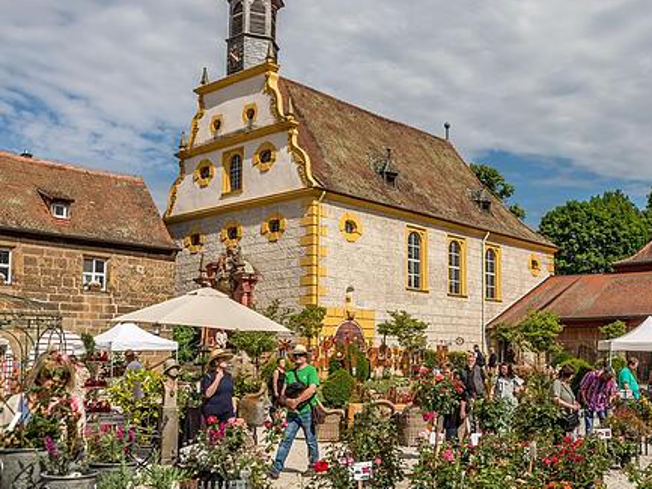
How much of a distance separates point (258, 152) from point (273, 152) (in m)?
0.82

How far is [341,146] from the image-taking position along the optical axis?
29.0 meters

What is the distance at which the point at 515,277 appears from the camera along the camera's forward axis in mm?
33818

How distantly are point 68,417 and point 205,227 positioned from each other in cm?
2300

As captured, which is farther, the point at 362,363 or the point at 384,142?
the point at 384,142

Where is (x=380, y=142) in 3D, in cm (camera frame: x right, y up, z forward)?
(201, 379, 3191)

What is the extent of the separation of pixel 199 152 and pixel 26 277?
26.9 feet

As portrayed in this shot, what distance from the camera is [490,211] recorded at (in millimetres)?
34151

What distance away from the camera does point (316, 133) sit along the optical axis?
1113 inches

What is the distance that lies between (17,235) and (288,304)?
25.5ft

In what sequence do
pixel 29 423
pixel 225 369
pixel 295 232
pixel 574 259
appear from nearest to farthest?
pixel 29 423 < pixel 225 369 < pixel 295 232 < pixel 574 259

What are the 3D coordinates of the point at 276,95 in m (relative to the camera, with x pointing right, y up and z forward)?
(-1.55, 4.70, 27.36)

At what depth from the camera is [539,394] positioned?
39.4 feet

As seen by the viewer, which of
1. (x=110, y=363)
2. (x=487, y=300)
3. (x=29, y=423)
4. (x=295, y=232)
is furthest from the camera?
(x=487, y=300)

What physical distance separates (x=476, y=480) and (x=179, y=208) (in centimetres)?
2405

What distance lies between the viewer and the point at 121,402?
42.6ft

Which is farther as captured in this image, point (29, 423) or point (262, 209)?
point (262, 209)

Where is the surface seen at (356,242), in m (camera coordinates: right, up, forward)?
(0.95, 0.05, 26.98)

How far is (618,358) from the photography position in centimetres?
2378

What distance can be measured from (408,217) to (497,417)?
17674 mm

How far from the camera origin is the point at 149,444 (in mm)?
10486

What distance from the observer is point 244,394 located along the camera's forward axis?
18.4 meters
